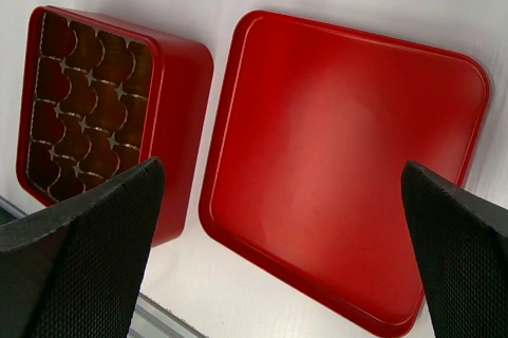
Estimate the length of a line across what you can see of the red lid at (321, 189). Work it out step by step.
Actual size: about 18.9 cm
Endpoints: (290, 285), (372, 34)
Apparent size = sqrt((372 - 290)^2 + (285 - 34)^2) = 264 px
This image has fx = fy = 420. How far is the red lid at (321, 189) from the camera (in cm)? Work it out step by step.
Distance from the camera = focal length * actual size / apparent size = 420 * 18.9 / 264 = 30.1 cm
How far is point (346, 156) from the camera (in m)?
0.281
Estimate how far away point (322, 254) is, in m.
0.295
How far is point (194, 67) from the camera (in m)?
0.324
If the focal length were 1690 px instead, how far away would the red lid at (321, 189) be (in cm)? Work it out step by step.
Distance from the camera = focal length * actual size / apparent size = 1690 * 18.9 / 264 = 121.0 cm
